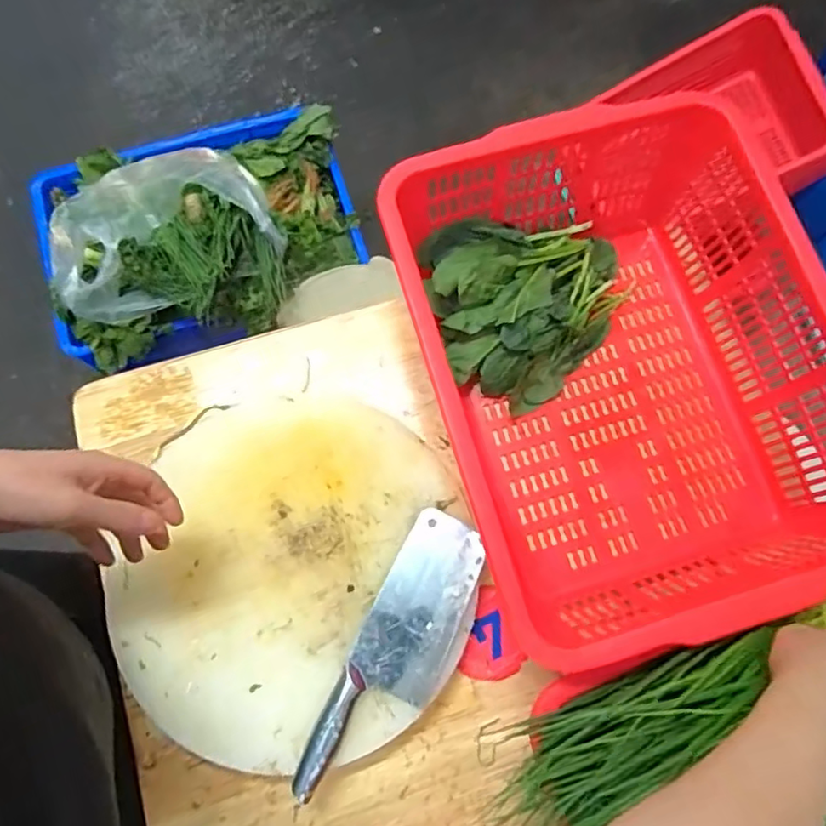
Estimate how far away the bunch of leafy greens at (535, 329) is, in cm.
67.0
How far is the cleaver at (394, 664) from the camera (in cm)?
57.1
